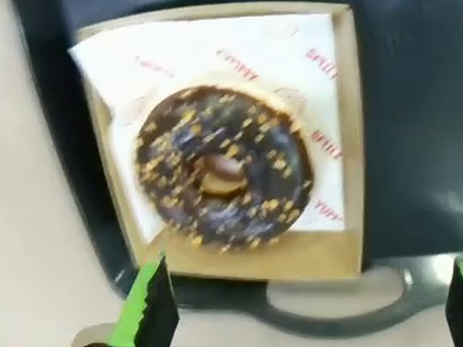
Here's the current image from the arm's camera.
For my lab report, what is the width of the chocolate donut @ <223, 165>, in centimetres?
8.8
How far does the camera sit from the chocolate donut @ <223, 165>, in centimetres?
24.3
